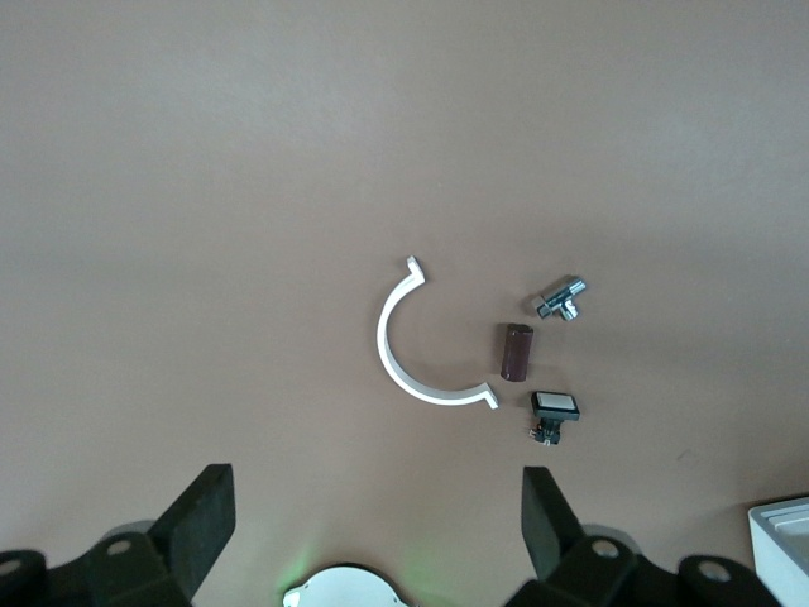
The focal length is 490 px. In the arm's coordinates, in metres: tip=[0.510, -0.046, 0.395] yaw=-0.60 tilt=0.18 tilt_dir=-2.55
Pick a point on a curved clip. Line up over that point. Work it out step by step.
Curved clip: at (482, 392)
Going straight down, the gripper lands at: (423, 273)
Offset right in the picture: about 0.068 m
Offset up in the picture: about -0.140 m
Picture right, in the arm's axes = (cos(yaw), sin(yaw)) = (cos(-0.60), sin(-0.60)) = (0.825, -0.565)
Picture up, in the arm's axes = (-sin(yaw), cos(yaw)) = (0.565, 0.825)
Move = offset right * picture right + offset up * picture up = 0.068 * (0.825, -0.565) + (-0.140) * (0.565, 0.825) = (-0.023, -0.154) m
Goal = tip + move = (0.510, -0.046) + (-0.023, -0.154) = (0.487, -0.200) m
Distance to move = sqrt((-0.023)^2 + (-0.154)^2) = 0.156 m
Lined up already (within 0.02 m)? 0.156 >= 0.02, so no
